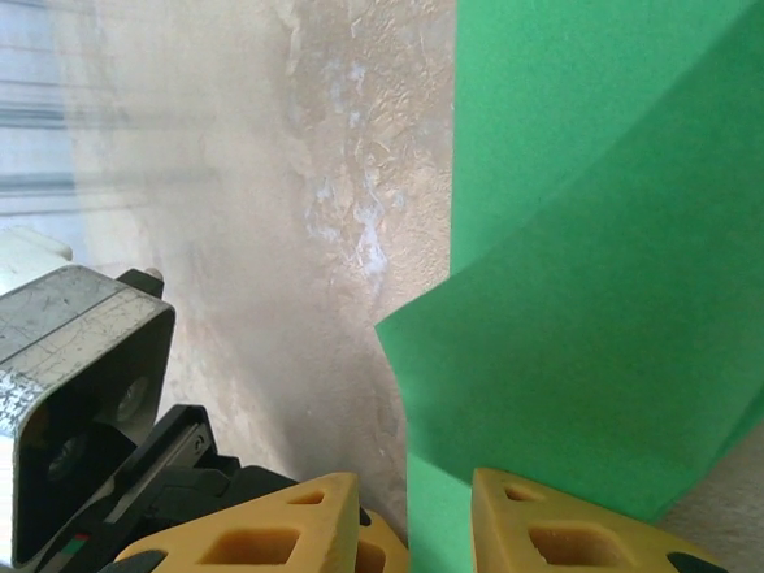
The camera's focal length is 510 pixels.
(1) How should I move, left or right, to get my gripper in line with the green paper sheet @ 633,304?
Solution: right
